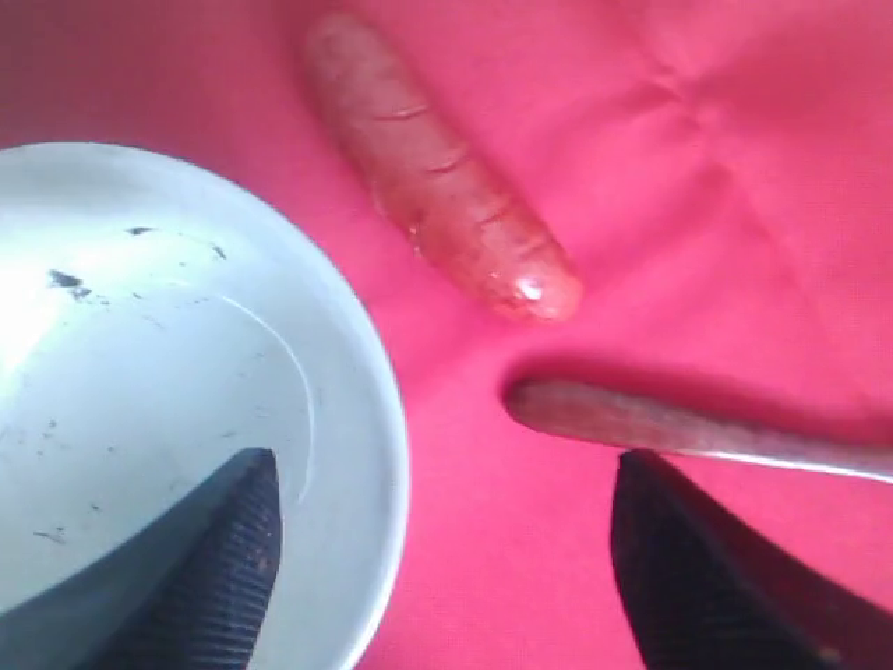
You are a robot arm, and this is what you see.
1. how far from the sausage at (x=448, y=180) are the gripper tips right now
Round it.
8 centimetres.
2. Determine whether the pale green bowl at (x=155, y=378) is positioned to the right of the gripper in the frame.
No.
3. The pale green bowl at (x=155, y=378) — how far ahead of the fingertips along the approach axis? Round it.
7 centimetres.
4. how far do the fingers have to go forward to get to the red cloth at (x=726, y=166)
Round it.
9 centimetres.
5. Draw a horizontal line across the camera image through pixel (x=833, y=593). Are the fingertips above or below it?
Above.
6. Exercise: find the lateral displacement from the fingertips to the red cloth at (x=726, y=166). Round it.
8 centimetres to the right.
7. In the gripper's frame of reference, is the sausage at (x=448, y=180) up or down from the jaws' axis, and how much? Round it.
4 centimetres up.
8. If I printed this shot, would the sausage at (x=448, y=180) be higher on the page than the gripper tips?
Yes.
